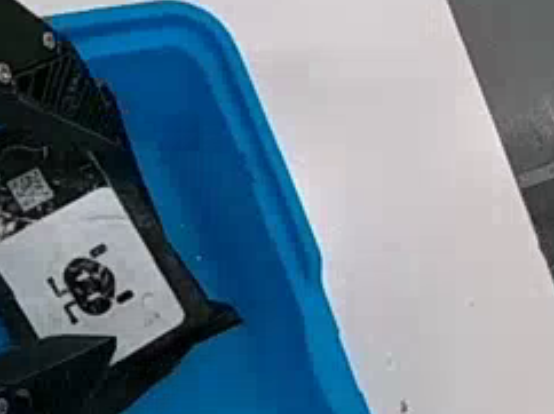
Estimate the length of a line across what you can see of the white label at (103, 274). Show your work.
Physical span ≈ 5.6 cm
Edge pixels: (29, 319), (148, 249)
Span in pixels = √((148 − 29)² + (319 − 249)²) = 138 px
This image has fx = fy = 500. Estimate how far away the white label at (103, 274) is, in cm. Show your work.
Distance from the camera = focal length × physical span ÷ span in pixels = 500 × 5.6 ÷ 138 = 20.3 cm
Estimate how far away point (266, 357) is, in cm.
23.7
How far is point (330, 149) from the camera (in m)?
0.292
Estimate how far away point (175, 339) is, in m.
0.221
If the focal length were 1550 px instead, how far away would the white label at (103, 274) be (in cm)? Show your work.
Distance from the camera = focal length × physical span ÷ span in pixels = 1550 × 5.6 ÷ 138 = 62.9 cm
